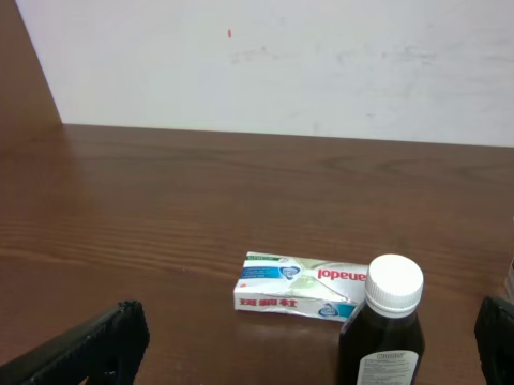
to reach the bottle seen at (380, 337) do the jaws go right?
Yes
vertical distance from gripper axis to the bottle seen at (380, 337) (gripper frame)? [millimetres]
84 millimeters down
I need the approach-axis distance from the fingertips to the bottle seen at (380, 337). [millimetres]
Around 67 millimeters
